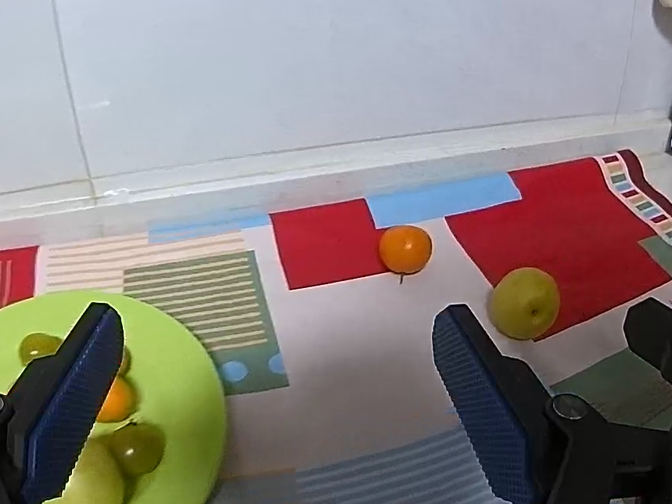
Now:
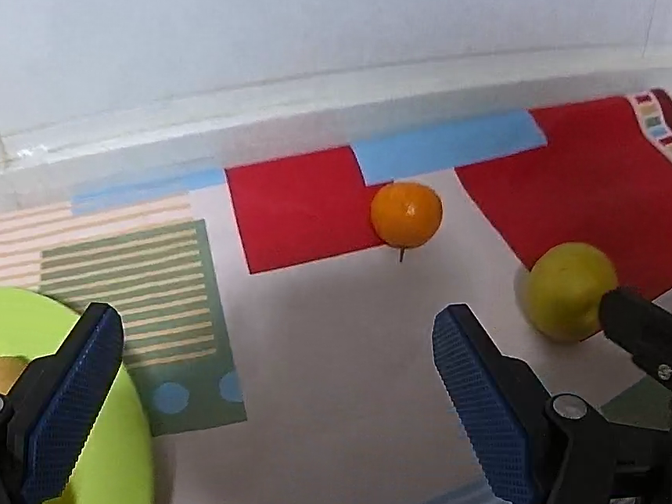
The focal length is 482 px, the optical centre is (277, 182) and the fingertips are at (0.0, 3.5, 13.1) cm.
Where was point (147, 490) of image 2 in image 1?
[221, 431]
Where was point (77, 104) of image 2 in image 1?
[156, 158]
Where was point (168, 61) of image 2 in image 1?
[229, 130]
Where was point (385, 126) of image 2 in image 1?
[392, 184]
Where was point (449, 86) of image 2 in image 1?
[445, 153]
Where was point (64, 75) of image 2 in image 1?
[149, 135]
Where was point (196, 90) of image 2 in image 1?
[248, 153]
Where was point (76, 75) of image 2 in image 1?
[158, 136]
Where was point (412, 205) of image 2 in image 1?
[410, 242]
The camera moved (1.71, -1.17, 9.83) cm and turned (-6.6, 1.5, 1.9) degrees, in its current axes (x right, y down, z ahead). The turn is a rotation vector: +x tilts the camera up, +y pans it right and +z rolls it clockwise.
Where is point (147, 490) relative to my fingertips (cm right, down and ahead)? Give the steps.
Same point in image 1: (221, 431)
Lens distortion: too large to triangulate
Estimated depth ≈ 15.1 cm
Right of the camera ≈ -4.9 cm
Down from the camera ≈ 11.7 cm
Offset = (right, down, depth) − fingertips = (-4.9, 11.7, 15.1) − (0.0, 3.5, 13.1) = (-4.9, 8.2, 2.0) cm
Is that point where the fingertips would close? no
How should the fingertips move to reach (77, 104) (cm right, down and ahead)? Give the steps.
Same point in image 1: (156, 158)
Lens distortion: too large to triangulate
Estimated depth ≈ 29.4 cm
Right of the camera ≈ -13.2 cm
Down from the camera ≈ -5.1 cm
Offset = (right, down, depth) − fingertips = (-13.2, -5.1, 29.4) − (0.0, 3.5, 13.1) = (-13.2, -8.6, 16.3) cm
Is that point where the fingertips would close? no
